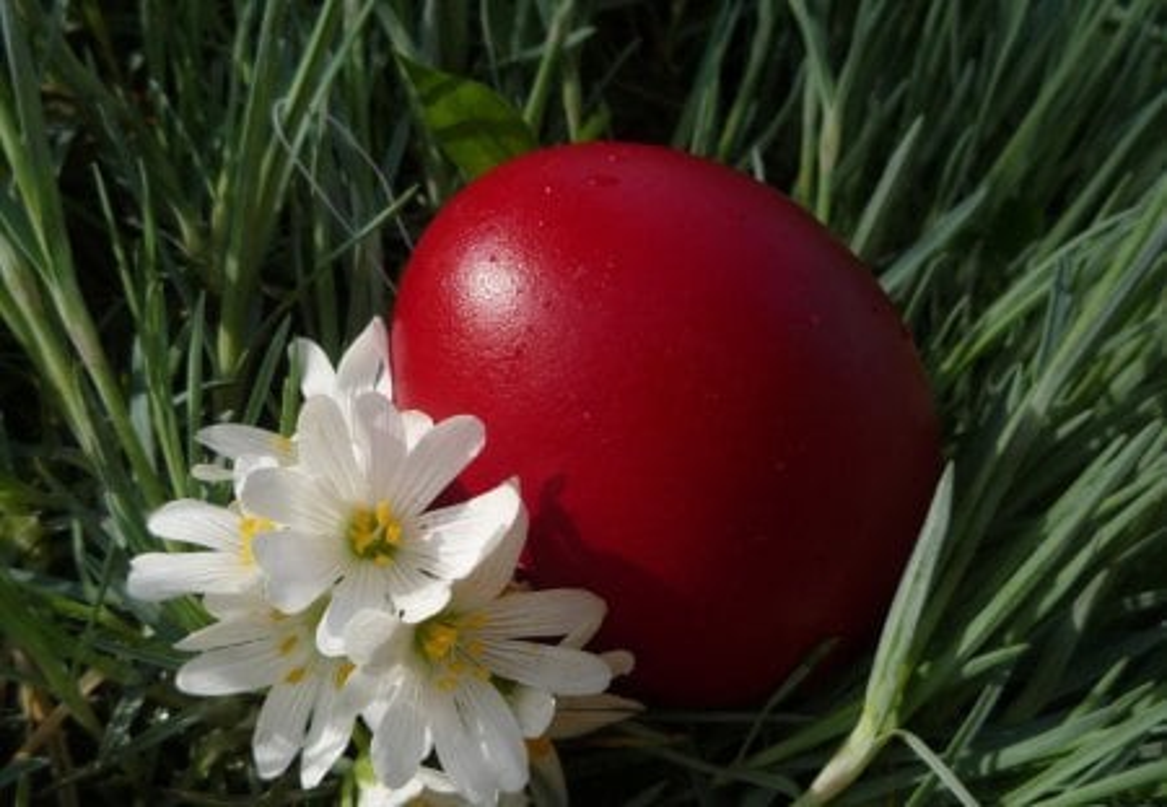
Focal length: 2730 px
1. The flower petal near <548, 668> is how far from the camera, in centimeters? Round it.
Somewhere near 23 centimeters.
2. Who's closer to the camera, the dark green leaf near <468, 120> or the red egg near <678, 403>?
The red egg is the nearer one.
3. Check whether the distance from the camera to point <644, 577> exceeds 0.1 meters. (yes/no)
Yes.
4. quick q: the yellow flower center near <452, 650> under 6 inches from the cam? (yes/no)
No.
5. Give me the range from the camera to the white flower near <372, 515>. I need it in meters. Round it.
It's roughly 0.23 meters from the lens.
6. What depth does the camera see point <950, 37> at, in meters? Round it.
The depth is 0.30 meters.
